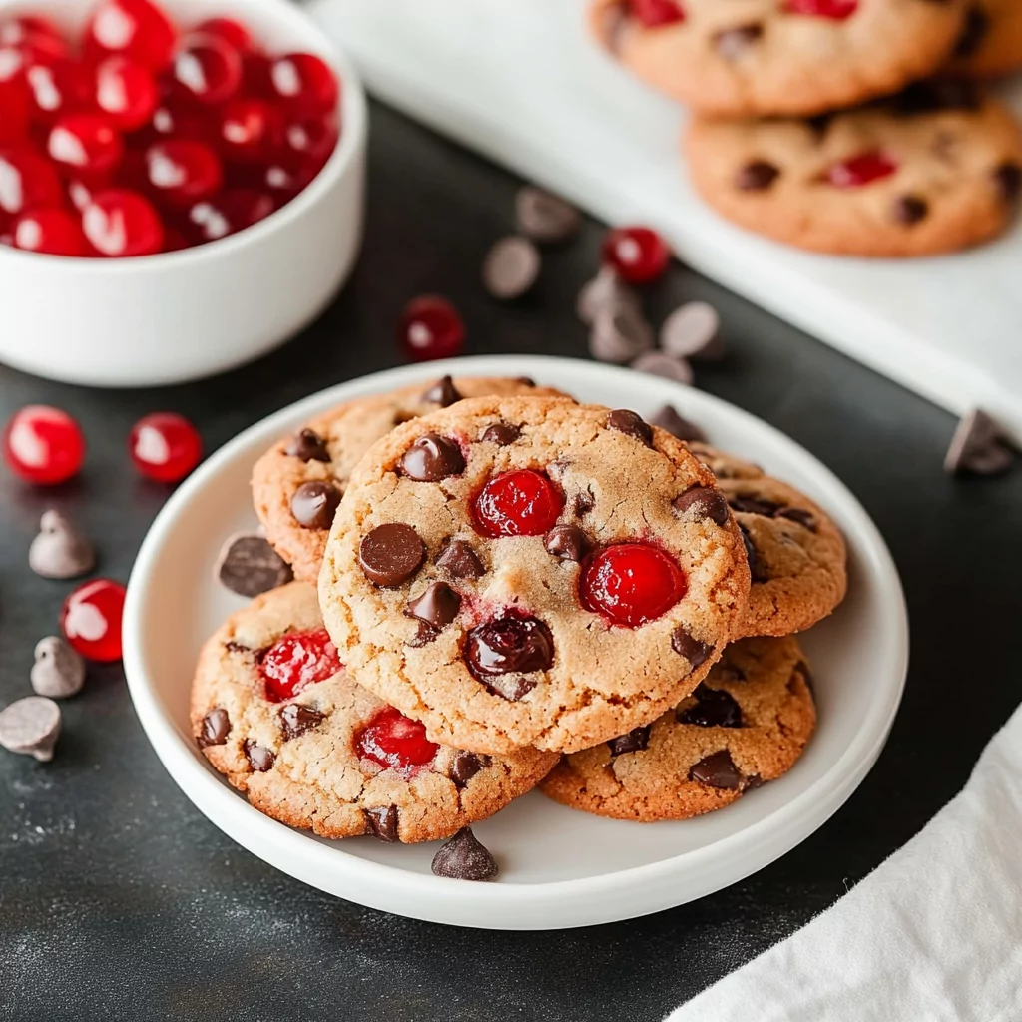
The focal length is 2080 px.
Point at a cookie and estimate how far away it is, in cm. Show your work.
Pixel: (531, 572)
Edge pixels: (320, 579), (747, 569)
Size in the image = √((747 − 320)² + (579 − 569)²) = 427 px
Real size ≈ 7.5 cm
Depth = focal length × real size / size in the image = 2080 × 7.5 / 427 = 36.5 cm
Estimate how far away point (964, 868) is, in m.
0.384
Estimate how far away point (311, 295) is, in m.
0.481
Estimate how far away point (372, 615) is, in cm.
36.0
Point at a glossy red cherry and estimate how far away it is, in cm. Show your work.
Pixel: (631, 584)
Edge pixels: (579, 587), (685, 581)
Size in the image = √((685 − 579)² + (587 − 581)²) = 106 px
Real size ≈ 1.9 cm
Depth = focal length × real size / size in the image = 2080 × 1.9 / 106 = 37.3 cm
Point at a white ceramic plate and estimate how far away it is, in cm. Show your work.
Pixel: (528, 828)
Edge pixels: (130, 664), (890, 725)
Size in the image = √((890 − 130)² + (725 − 664)²) = 762 px
Real size ≈ 14.1 cm
Depth = focal length × real size / size in the image = 2080 × 14.1 / 762 = 38.5 cm
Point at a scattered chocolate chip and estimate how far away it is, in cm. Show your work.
Pixel: (251, 565)
Edge pixels: (218, 557), (293, 577)
Size in the image = √((293 − 218)² + (577 − 557)²) = 78 px
Real size ≈ 1.6 cm
Depth = focal length × real size / size in the image = 2080 × 1.6 / 78 = 42.7 cm
